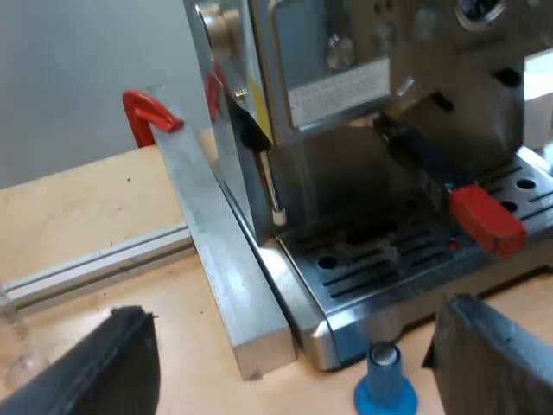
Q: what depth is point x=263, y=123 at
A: 0.342 metres
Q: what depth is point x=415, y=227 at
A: 0.506 metres
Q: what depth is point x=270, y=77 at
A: 0.310 metres
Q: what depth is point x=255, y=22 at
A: 0.291 metres
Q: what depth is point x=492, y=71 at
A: 0.366 metres
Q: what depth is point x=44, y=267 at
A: 0.609 metres
